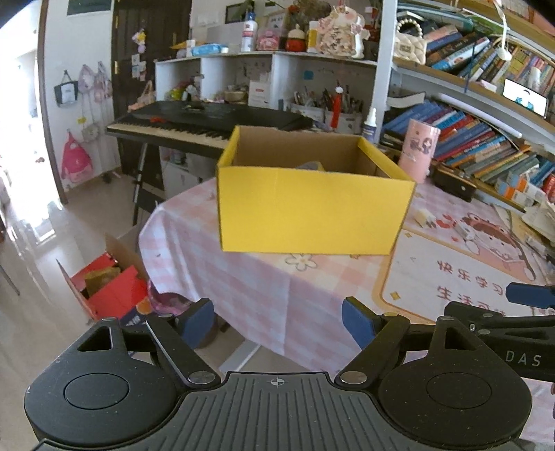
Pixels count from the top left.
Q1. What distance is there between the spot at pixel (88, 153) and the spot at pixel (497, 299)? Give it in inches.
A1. 111 inches or so.

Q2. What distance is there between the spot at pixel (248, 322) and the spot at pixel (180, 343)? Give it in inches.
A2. 15 inches or so.

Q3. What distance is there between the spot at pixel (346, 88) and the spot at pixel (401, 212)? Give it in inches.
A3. 31 inches or so.

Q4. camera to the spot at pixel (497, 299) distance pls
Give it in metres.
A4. I'd estimate 0.29 metres.

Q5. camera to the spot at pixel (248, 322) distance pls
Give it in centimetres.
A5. It's about 43 centimetres away.

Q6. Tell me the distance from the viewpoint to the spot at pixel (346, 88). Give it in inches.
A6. About 34 inches.

